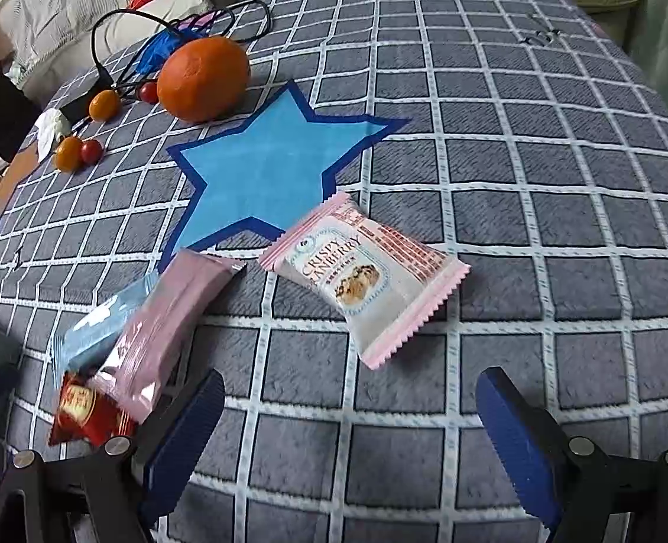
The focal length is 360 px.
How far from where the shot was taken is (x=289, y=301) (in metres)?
0.165

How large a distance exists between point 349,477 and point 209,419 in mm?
62

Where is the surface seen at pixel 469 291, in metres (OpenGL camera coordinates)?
(0.058, -0.009, -0.150)

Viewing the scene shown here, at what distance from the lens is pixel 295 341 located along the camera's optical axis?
0.157 m

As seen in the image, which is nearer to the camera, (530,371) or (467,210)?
(530,371)

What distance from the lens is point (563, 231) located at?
0.151m

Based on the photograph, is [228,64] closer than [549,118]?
No

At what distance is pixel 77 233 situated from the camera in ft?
0.775

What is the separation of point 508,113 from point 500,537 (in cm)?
22.6

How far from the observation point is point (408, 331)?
0.133 m

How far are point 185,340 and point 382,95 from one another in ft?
0.631

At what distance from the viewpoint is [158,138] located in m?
0.262

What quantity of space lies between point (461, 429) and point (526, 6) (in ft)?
1.266

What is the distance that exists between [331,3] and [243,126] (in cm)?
21.6

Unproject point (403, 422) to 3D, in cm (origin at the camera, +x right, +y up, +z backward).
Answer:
(2.7, -5.9, -13.1)

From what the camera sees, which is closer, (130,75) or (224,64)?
(224,64)

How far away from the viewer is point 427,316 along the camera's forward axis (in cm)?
13.5

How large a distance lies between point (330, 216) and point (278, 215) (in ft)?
0.128

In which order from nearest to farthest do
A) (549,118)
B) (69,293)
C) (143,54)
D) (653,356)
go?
(653,356) → (549,118) → (69,293) → (143,54)

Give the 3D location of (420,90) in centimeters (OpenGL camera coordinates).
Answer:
(5.7, 12.2, -21.8)

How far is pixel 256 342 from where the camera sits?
16.1cm

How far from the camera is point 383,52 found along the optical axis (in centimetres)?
24.9

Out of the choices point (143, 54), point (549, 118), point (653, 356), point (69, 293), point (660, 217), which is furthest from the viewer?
point (143, 54)
